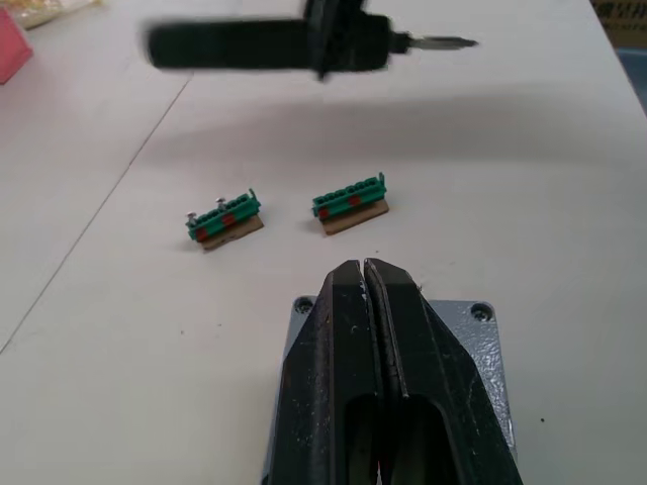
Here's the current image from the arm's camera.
<question>How much farther from the camera is the point at <150, 245> than the point at <201, 334>, in millimeters? A rough figure will do. Digits only.</question>
<answer>50</answer>
<question>How much farther from the camera is the point at <627, 78> than the point at <13, 340>, in millimeters? A rough figure will do. Digits only.</question>
<answer>86</answer>
<question>How much farther from the camera is the point at <164, 147> than the point at <398, 308>, in millimeters? A rough figure will do. Digits only.</question>
<answer>275</answer>
<question>What's the depth of the point at <356, 194> in this frame, in millimeters? A rough figure will do. Digits only.</question>
<answer>250</answer>
<question>The point at <150, 245> from the point at <627, 78>, distance, in millimeters? A rough figure will do. Digits only.</question>
<answer>401</answer>
<question>How far do you reckon the point at <398, 308> is from the point at <13, 340>, in millimeters? A rough figure will do. Digits only.</question>
<answer>269</answer>
<question>In the actual world, the point at <356, 194> is how far from the point at <201, 334>, in millimeters? A rough figure will do. Digits only.</question>
<answer>124</answer>
